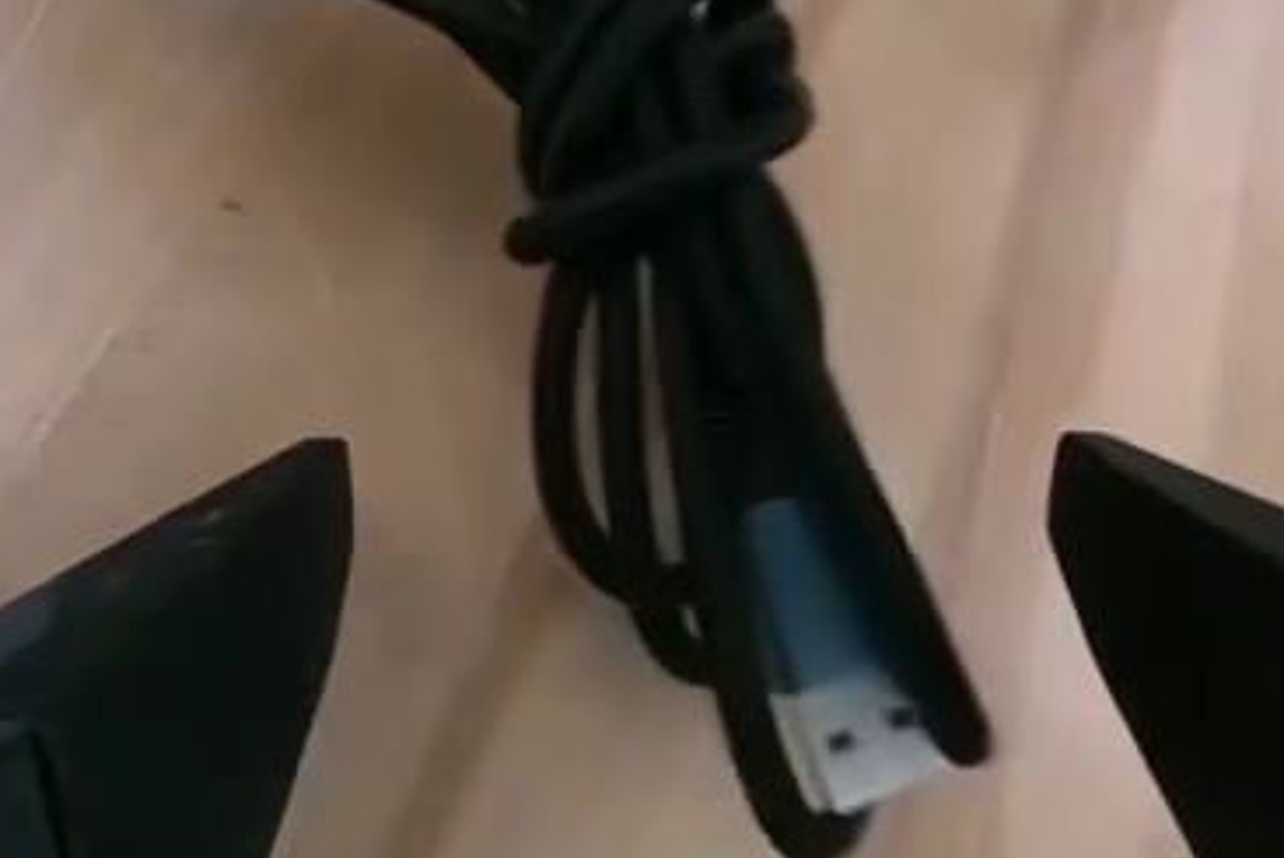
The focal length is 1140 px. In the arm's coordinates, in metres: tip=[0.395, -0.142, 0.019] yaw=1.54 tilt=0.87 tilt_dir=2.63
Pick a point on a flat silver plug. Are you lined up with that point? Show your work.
Flat silver plug: pixel (837, 730)
Going straight down, the gripper lands at: (686, 496)
Offset right in the picture: about 0.017 m
Offset up in the picture: about -0.021 m
Picture right, in the arm's axes = (cos(yaw), sin(yaw)) = (cos(1.54), sin(1.54)) = (0.031, 1.000)
Picture up, in the arm's axes = (-sin(yaw), cos(yaw)) = (-1.000, 0.031)
Move = offset right * picture right + offset up * picture up = 0.017 * (0.031, 1.000) + (-0.021) * (-1.000, 0.031) = (0.022, 0.016) m
Goal = tip + move = (0.395, -0.142) + (0.022, 0.016) = (0.417, -0.126) m
Distance to move = sqrt(0.022^2 + 0.016^2) = 0.027 m
Lined up (within 0.02 m)? 0.027 >= 0.02, so no
